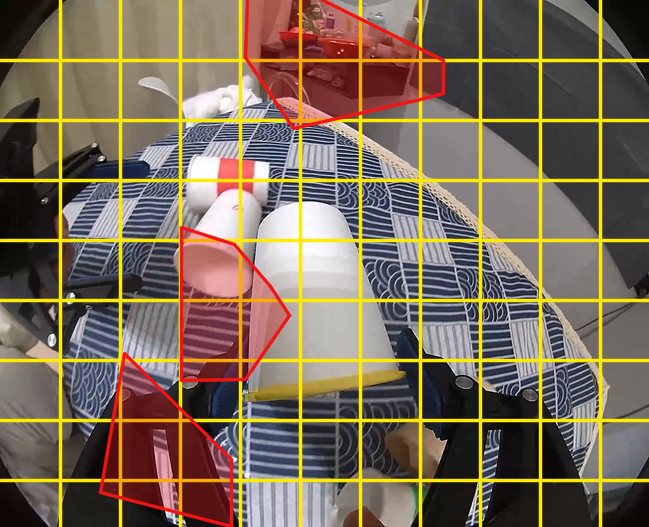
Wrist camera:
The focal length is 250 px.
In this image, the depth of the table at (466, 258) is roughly two hundred eighty-five millimetres.
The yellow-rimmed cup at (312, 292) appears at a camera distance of ninety-one millimetres.
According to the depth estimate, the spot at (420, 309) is two hundred forty-three millimetres from the camera.
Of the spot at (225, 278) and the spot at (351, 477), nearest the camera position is the spot at (351, 477).
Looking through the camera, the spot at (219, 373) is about seventy-nine millimetres away.
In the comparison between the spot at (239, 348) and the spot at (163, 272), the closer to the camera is the spot at (239, 348).
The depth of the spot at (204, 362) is one hundred ninety-three millimetres.
